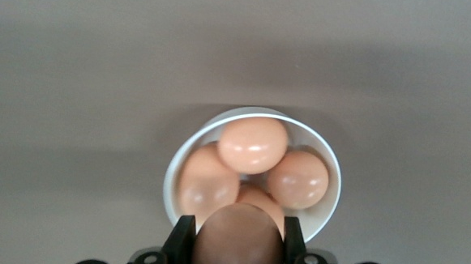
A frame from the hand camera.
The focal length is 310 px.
The estimated width of the egg at pixel x=253, y=142 is 4.5 cm.
